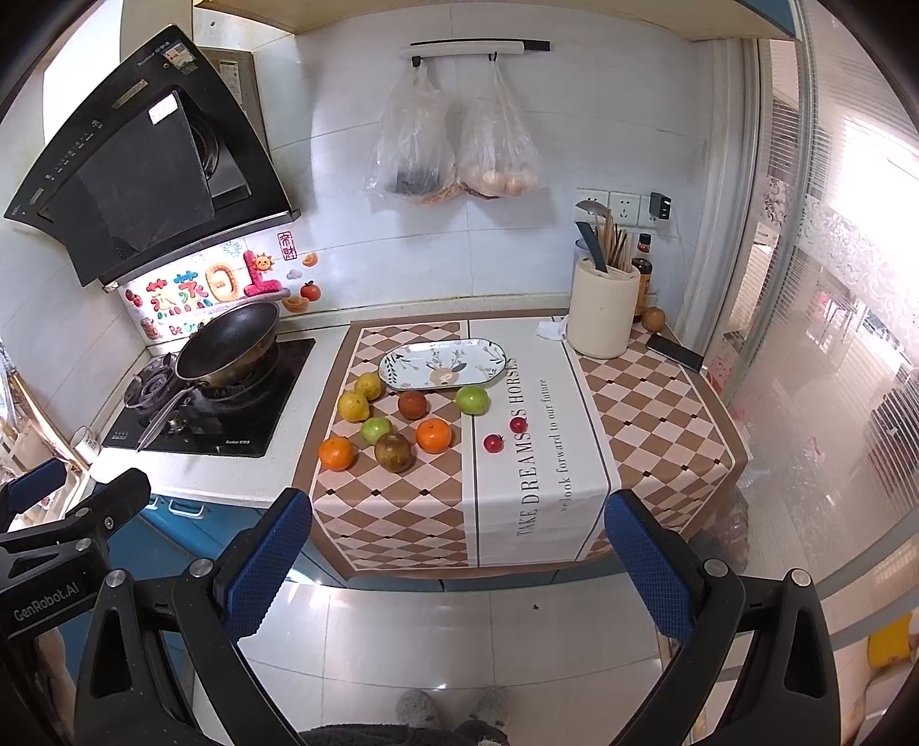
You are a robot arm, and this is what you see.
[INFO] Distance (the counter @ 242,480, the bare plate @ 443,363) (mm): 507
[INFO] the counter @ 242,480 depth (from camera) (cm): 60
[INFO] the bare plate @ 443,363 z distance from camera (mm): 802
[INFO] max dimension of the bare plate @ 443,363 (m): 0.28
